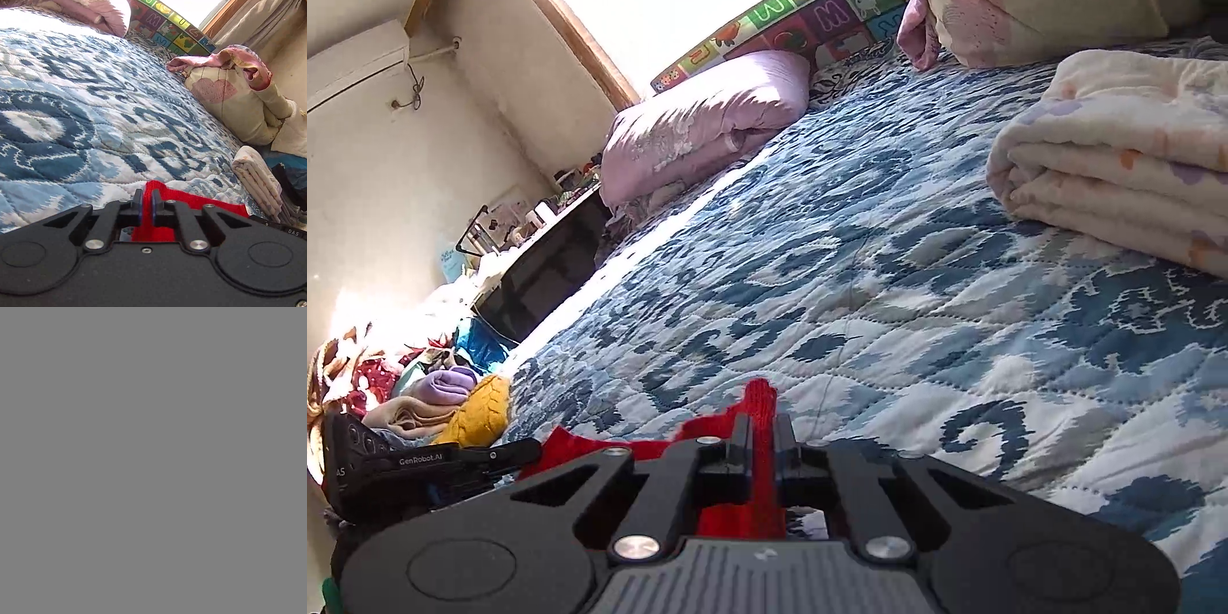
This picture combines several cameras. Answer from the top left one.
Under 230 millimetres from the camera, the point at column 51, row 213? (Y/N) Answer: Y.
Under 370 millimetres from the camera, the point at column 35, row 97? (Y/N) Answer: Y.
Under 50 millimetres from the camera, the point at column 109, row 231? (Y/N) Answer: N.
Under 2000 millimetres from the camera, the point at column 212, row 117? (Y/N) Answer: Y.
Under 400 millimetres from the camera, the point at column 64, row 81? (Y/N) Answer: Y.
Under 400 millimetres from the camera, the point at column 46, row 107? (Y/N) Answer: Y.
